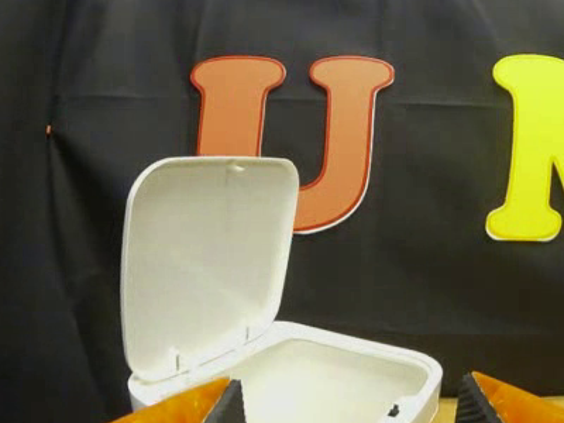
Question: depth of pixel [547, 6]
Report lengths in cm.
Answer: 53.8 cm

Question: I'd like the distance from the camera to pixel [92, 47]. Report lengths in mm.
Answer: 705 mm

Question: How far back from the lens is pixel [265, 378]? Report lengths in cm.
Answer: 41.7 cm

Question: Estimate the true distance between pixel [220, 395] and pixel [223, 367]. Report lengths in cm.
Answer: 24.0 cm

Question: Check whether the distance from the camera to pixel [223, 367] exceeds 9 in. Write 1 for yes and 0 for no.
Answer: 1

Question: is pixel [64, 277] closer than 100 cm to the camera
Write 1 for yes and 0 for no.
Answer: 1

